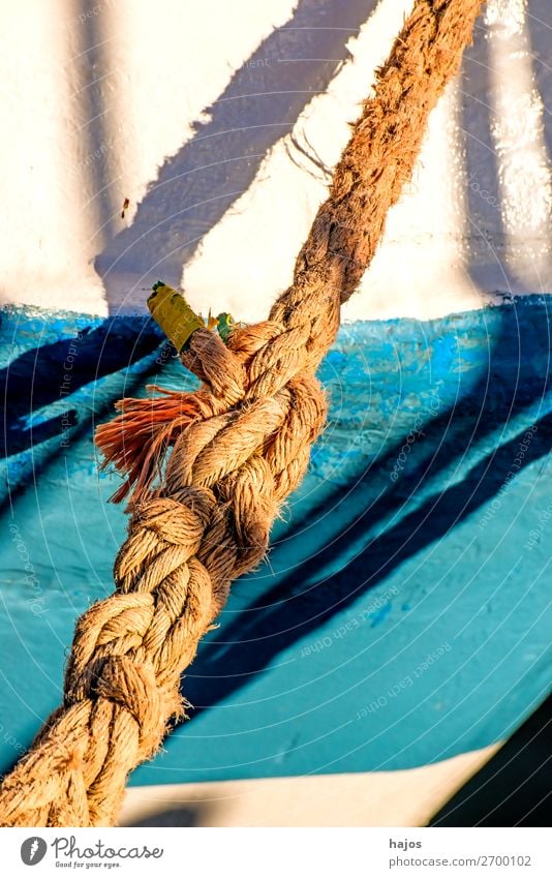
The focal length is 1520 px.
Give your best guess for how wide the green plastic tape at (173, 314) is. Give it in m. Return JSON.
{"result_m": 0.025}

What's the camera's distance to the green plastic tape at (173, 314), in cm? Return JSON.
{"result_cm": 106.0}

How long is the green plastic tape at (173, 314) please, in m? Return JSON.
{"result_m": 0.045}

